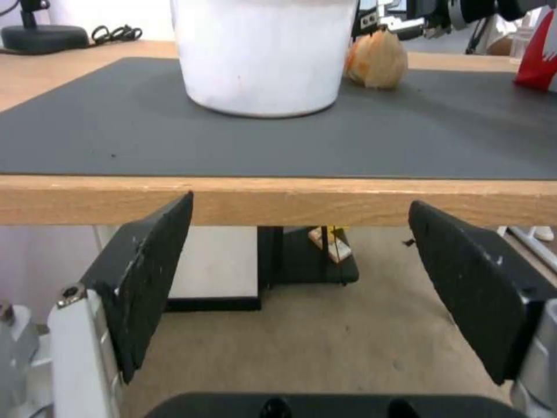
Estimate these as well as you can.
Can you measure the bowl at (261, 54) to the point at (290, 60)?

29 mm.

The point at (260, 74) to the point at (268, 314), how far?

968 mm.

How much depth separates the point at (127, 205) from the bowl at (261, 54)?

59 mm.

Camera distance of the point at (290, 60)?

274 mm.

Estimate the camera's range to the point at (31, 295).

1051 mm.

What depth would a depth sensor at the camera report for the point at (260, 74)?

275 mm.

